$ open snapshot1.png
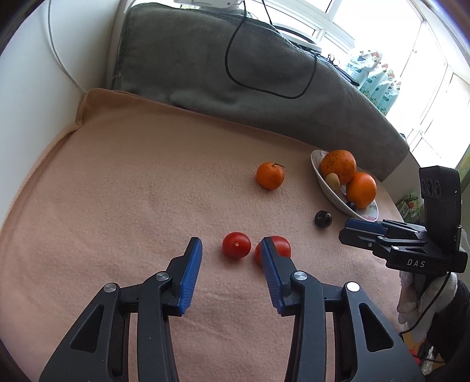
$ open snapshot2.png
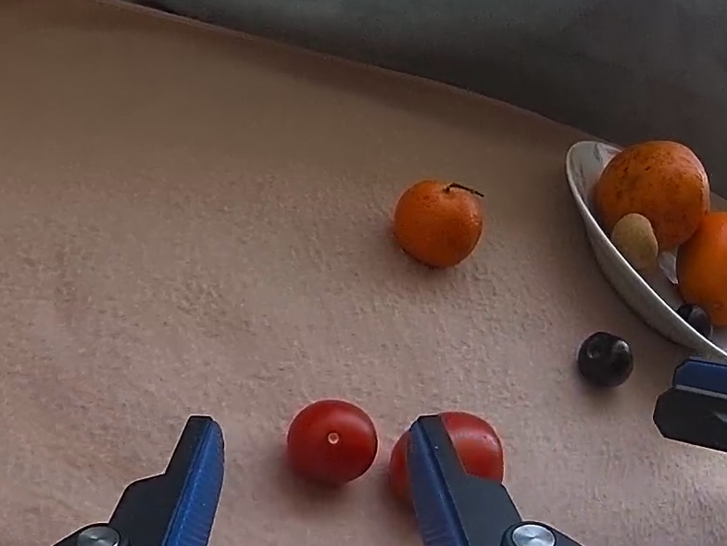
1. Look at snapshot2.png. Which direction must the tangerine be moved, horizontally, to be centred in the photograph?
left
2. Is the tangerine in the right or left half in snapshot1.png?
right
